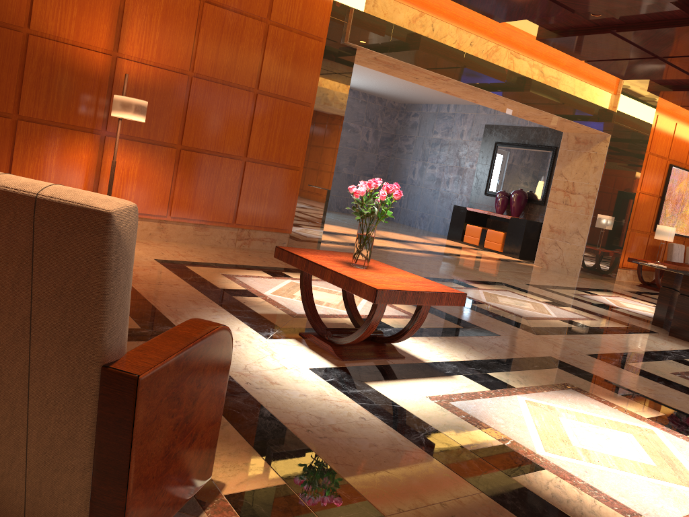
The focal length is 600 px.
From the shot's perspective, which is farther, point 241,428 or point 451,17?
point 451,17

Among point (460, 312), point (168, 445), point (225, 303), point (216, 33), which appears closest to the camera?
point (168, 445)

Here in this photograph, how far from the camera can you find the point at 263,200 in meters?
7.28

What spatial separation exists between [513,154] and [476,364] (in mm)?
10882

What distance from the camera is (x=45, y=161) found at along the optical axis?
5.83 meters

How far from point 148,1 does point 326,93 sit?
2.37 metres

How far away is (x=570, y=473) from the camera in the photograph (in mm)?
2652

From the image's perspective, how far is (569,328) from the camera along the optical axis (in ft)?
19.9

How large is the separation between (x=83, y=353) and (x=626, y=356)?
5.00m

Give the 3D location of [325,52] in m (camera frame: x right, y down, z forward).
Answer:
(-0.24, -2.27, 7.42)

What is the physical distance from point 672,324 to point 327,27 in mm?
5330

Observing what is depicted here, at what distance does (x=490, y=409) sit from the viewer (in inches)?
129

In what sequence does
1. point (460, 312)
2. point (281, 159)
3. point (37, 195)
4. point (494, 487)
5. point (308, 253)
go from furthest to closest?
point (281, 159) > point (460, 312) > point (308, 253) > point (494, 487) > point (37, 195)

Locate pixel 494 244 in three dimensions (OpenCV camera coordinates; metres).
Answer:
(3.38, 0.21, 13.41)

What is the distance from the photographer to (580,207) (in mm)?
11490

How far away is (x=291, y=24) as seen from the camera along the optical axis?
704cm

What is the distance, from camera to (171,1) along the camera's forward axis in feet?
20.4

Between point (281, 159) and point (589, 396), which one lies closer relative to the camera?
point (589, 396)

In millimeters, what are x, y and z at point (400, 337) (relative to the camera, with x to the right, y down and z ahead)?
(356, 659, 3820)

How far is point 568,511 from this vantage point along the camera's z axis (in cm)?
231

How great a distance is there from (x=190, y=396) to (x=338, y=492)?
77 centimetres

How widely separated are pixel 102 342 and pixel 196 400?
420mm

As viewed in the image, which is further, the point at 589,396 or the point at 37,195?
the point at 589,396
